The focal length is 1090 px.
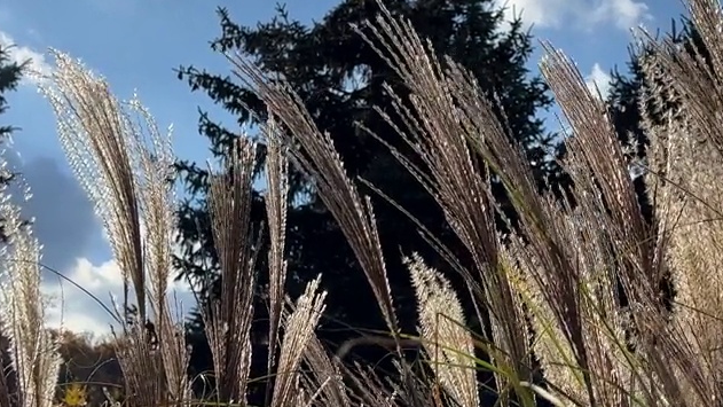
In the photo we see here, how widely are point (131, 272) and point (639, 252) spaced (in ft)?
3.85

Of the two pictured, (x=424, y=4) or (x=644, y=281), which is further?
(x=424, y=4)

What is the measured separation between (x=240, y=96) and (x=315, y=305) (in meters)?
13.2

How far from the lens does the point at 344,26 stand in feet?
49.7

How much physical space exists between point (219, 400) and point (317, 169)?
60 cm

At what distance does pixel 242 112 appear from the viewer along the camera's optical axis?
51.7ft

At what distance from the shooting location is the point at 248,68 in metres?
2.12

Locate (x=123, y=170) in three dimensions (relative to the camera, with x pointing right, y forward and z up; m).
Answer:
(-0.49, 2.33, 0.07)

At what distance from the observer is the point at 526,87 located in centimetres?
1464

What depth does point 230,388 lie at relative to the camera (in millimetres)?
2387

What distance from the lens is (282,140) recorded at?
2.25m

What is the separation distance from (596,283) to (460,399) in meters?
0.71

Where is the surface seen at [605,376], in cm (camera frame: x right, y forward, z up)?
(39, 175, -28)

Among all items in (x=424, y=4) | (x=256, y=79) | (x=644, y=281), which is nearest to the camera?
(x=644, y=281)

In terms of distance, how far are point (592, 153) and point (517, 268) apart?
2.16ft

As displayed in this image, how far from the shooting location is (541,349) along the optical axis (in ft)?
7.68

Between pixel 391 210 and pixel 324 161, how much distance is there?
12.1 meters

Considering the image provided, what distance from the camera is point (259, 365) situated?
52.2 feet

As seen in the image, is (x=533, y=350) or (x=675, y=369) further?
(x=533, y=350)

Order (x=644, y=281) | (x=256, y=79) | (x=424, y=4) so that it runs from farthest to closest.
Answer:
(x=424, y=4)
(x=256, y=79)
(x=644, y=281)

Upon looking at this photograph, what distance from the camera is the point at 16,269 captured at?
8.33 feet

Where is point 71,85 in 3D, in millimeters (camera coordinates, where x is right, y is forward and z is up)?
(-598, 2315, 247)

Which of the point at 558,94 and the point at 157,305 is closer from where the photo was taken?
the point at 558,94
